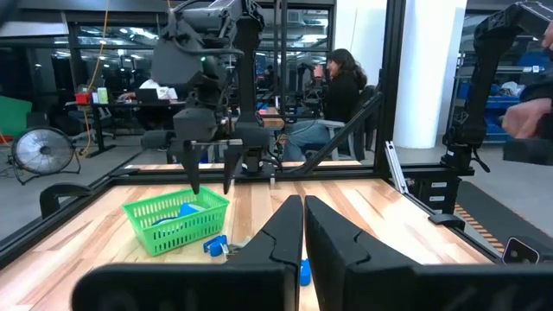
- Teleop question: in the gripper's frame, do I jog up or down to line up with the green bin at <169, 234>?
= down
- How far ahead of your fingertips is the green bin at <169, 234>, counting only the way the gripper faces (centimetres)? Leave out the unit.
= 27.2
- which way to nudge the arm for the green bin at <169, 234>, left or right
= left
